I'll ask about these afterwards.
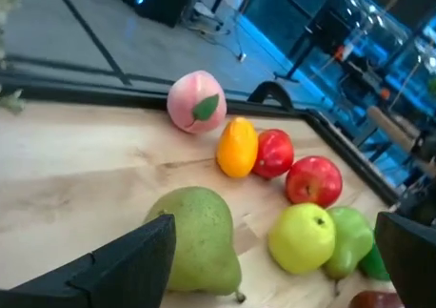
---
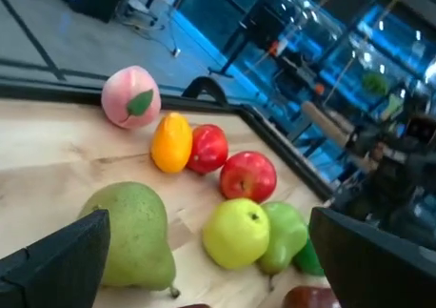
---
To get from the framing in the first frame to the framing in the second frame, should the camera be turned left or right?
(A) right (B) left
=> (A)
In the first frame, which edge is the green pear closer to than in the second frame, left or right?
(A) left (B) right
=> (B)
